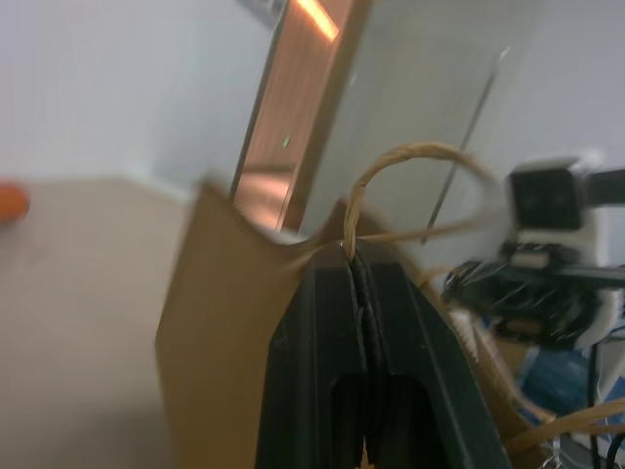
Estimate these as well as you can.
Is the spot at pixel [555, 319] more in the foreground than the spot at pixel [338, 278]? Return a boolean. false
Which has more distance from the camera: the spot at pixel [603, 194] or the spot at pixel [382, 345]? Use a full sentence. Comparing the spot at pixel [382, 345] with the spot at pixel [603, 194], the object at greater depth is the spot at pixel [603, 194].
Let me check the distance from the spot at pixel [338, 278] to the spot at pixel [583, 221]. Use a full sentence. The vector from the spot at pixel [338, 278] to the spot at pixel [583, 221] has a length of 20.9 centimetres.
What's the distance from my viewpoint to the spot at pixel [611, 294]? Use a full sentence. The z-distance from the camera to the spot at pixel [611, 294] is 21.0 centimetres.
